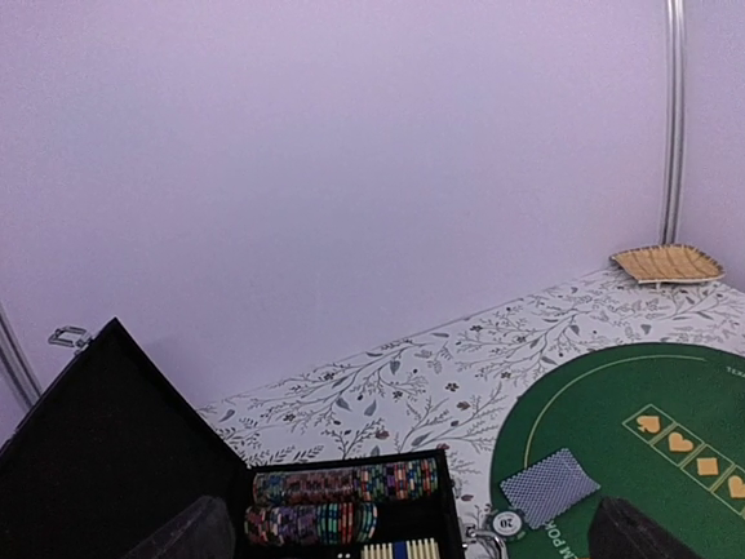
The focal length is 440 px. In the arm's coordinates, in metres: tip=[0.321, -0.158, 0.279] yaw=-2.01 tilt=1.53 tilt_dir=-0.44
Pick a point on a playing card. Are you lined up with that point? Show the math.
Playing card: at (551, 484)
Where the gripper would land if it went straight down: below the picture
Gap right in the picture ≈ 0.118 m
Gap up in the picture ≈ 0.206 m
Picture right, in the arm's axes = (cos(yaw), sin(yaw)) = (cos(-2.01), sin(-2.01)) = (-0.425, -0.905)
Picture up, in the arm's axes = (-sin(yaw), cos(yaw)) = (0.905, -0.425)
Move = gap right * picture right + gap up * picture up = 0.118 * (-0.425, -0.905) + 0.206 * (0.905, -0.425) = (0.136, -0.194) m
Goal = tip + move = (0.321, -0.158) + (0.136, -0.194) = (0.457, -0.352) m
Distance to move = sqrt(0.136^2 + (-0.194)^2) = 0.237 m
Lined up (within 0.02 m)? 0.237 >= 0.02, so no
